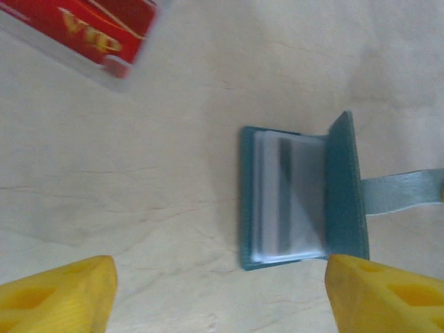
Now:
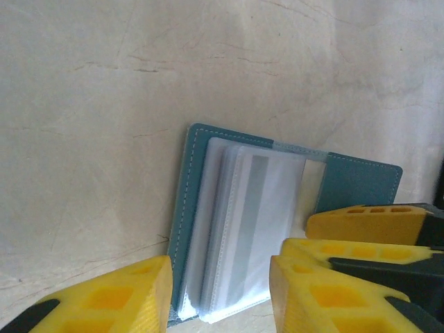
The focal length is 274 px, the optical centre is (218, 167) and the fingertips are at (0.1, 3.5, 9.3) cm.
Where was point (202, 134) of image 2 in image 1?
[249, 132]
